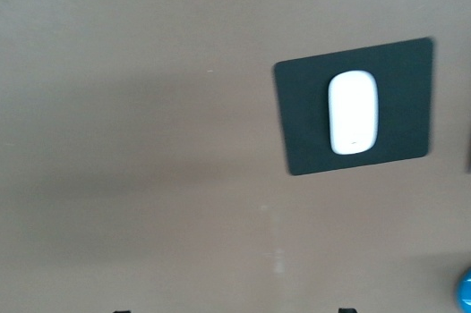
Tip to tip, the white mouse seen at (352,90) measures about 112 millimetres.
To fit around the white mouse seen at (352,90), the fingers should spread 65 millimetres.
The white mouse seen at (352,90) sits 449 millimetres from the camera.
